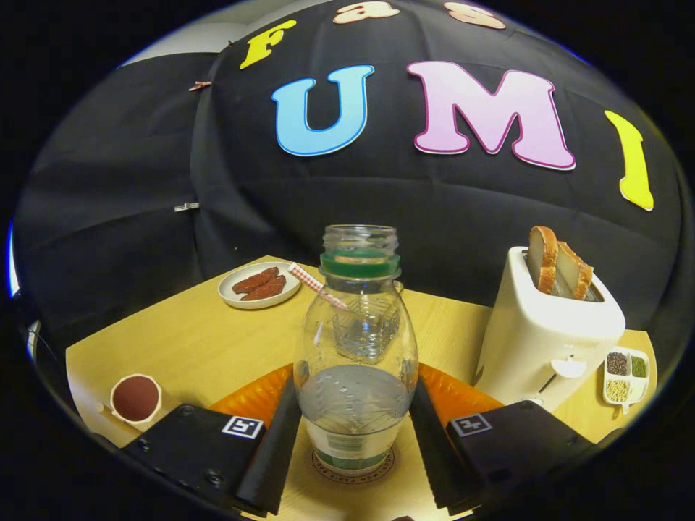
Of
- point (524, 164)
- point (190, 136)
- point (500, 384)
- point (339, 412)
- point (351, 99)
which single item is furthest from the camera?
point (190, 136)

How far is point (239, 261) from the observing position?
910mm

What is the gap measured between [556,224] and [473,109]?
0.999ft

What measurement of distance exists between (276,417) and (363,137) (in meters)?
0.557

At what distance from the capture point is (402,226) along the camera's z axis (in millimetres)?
507

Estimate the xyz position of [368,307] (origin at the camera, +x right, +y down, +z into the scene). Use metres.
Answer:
(0.008, 0.021, 0.092)

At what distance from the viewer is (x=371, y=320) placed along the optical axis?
0.298ft

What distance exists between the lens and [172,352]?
1.004 feet

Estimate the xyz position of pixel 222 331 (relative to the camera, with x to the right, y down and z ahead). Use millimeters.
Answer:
(-234, 147, 380)

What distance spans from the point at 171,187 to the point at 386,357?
1.056m

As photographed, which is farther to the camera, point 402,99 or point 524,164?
point 402,99

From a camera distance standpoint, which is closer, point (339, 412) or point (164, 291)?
point (339, 412)

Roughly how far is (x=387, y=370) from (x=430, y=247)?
44.2 cm

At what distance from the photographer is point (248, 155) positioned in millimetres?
677

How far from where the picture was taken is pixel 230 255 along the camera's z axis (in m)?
0.911

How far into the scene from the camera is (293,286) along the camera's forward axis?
51.3cm

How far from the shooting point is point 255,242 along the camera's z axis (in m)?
0.821
